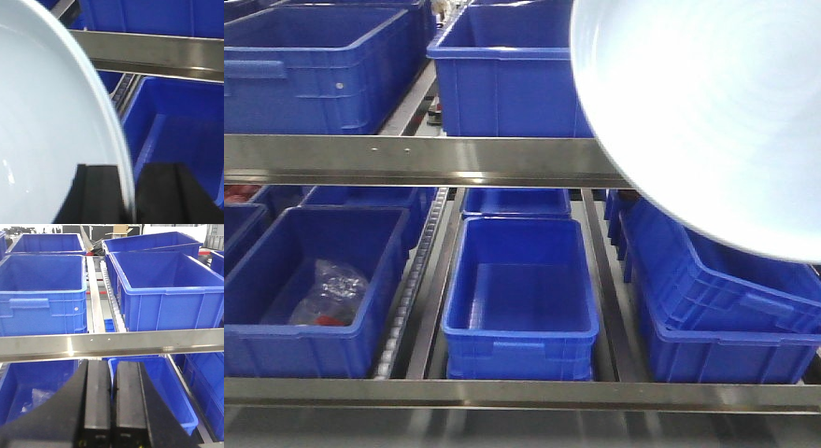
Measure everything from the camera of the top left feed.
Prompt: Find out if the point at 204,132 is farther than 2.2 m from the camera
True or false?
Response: false

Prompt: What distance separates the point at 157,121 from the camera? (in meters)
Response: about 1.45 m

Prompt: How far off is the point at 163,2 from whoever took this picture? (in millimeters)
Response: about 692 mm

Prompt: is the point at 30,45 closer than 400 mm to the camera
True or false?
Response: true

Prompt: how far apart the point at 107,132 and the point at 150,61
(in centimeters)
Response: about 66 cm

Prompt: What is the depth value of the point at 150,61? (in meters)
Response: about 0.77 m

